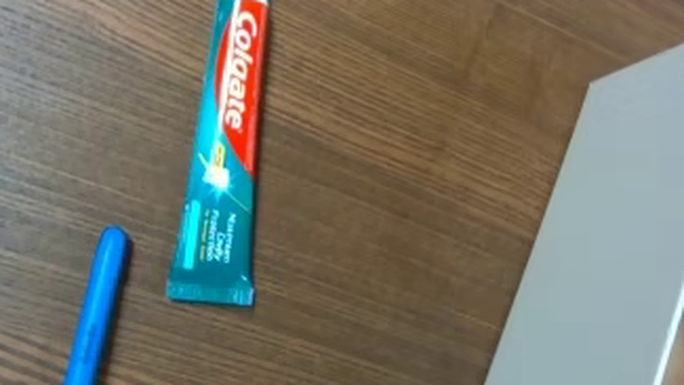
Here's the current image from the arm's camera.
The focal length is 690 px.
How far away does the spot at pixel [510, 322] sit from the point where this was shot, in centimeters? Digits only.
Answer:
31.1
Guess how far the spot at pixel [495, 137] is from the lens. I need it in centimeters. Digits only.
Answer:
32.7
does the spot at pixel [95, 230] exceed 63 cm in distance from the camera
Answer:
Nope.
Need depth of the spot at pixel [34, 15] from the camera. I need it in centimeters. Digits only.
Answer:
26.9
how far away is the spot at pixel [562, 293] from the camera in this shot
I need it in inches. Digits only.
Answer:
11.1
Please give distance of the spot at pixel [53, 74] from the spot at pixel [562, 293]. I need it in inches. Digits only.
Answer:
8.8
